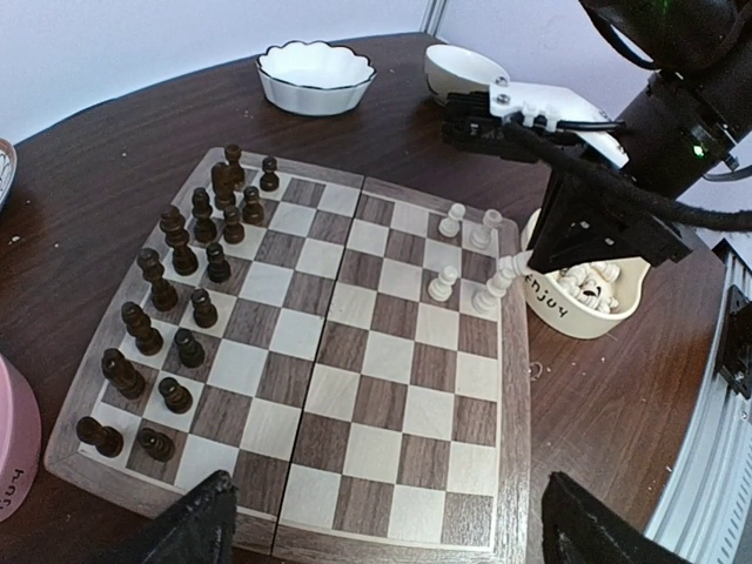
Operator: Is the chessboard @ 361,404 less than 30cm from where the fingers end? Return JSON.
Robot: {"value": true}
